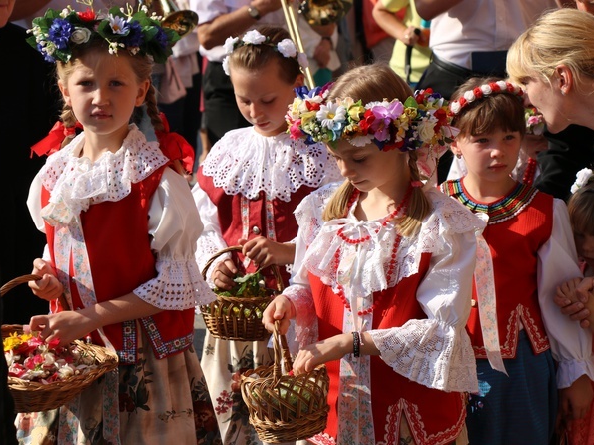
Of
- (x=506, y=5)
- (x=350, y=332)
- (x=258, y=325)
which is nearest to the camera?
(x=350, y=332)

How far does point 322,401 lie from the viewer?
617 cm

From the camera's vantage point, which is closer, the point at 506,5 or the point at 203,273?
the point at 203,273

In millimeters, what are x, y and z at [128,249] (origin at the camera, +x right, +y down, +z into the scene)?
(-612, 100, 6925)

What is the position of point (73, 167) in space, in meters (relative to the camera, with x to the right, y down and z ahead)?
(-0.84, -0.21, 7.21)

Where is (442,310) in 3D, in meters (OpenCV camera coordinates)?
(0.48, 0.29, 6.31)

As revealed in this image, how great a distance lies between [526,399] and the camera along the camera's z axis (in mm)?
7476

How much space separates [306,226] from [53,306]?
1.06m

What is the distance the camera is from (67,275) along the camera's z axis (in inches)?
279

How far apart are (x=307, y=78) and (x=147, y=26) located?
1920 mm

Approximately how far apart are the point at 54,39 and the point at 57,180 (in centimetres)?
59

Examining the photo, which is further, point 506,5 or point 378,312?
point 506,5

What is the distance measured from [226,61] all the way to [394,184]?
80.6 inches

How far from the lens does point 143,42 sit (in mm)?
7101

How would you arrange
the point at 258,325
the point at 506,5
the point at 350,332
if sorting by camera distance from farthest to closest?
1. the point at 506,5
2. the point at 258,325
3. the point at 350,332

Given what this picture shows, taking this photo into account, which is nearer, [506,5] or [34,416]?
[34,416]

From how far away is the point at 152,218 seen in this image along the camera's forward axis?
693 cm

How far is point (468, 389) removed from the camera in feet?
21.1

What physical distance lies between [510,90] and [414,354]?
5.77 ft

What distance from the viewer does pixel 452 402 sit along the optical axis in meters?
6.69

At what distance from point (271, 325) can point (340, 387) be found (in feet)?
1.27

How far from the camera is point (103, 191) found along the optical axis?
6890 millimetres

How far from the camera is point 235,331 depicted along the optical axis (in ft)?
25.1
